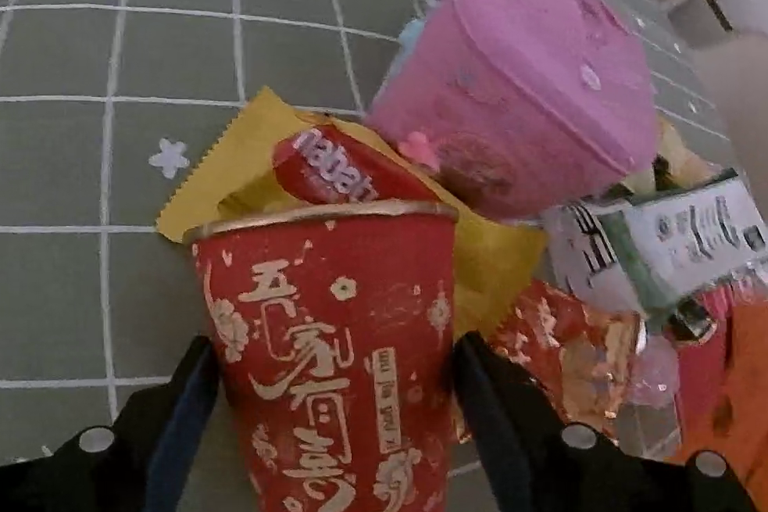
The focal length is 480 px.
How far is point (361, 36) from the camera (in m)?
0.212
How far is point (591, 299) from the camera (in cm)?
19.6
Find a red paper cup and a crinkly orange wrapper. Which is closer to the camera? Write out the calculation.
Red paper cup: at (327, 304), depth ~ 9.1 cm
Crinkly orange wrapper: at (280, 155), depth ~ 15.6 cm
Comparison: 9.1 < 15.6
Closer: red paper cup
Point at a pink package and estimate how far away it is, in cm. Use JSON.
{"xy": [526, 85], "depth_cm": 11.2}
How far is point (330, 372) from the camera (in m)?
0.092
